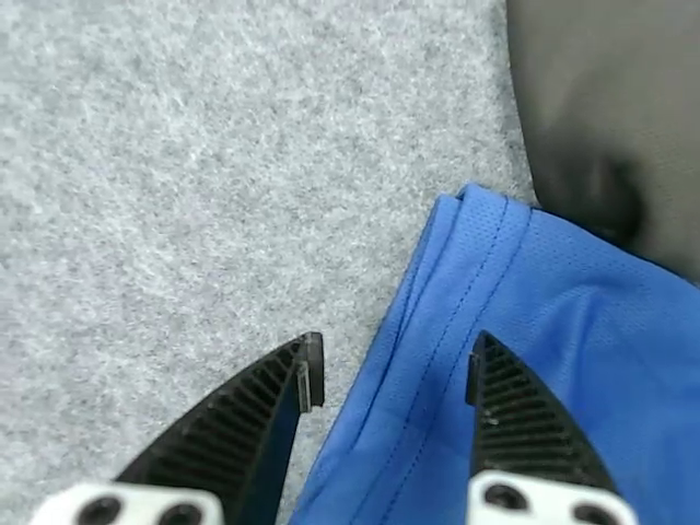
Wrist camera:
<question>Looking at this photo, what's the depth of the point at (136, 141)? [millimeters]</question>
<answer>142 millimeters</answer>
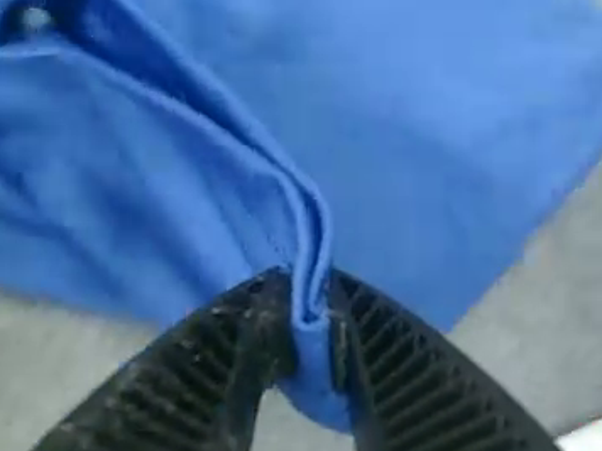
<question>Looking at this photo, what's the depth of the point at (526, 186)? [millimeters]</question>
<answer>230 millimeters</answer>
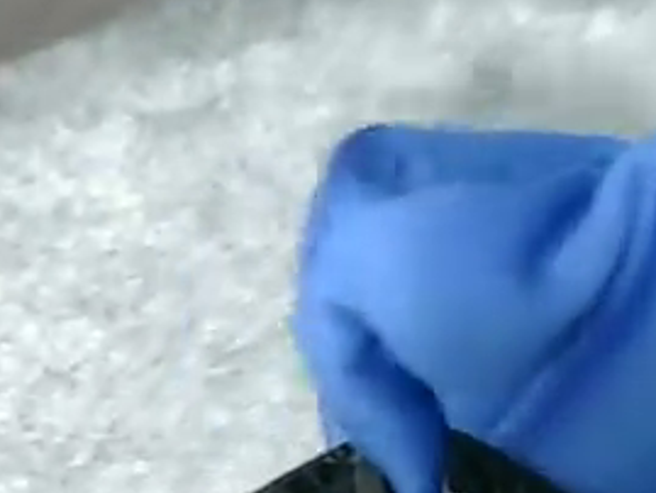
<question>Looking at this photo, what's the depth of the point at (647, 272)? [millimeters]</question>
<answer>105 millimeters</answer>
